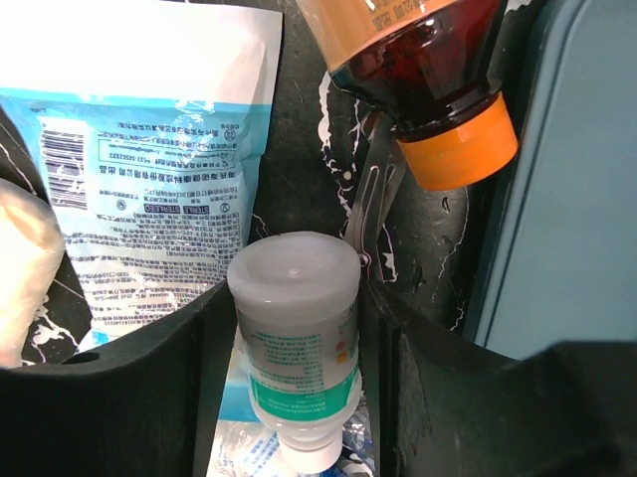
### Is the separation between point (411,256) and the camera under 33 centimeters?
yes

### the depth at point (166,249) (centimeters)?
That's 14.0 centimeters.

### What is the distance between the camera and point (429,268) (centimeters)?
It's about 15.4 centimeters away.

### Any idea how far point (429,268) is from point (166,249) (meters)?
approx 0.100 meters

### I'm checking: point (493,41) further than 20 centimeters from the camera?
no

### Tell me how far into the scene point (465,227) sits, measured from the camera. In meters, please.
I'd say 0.144 meters.

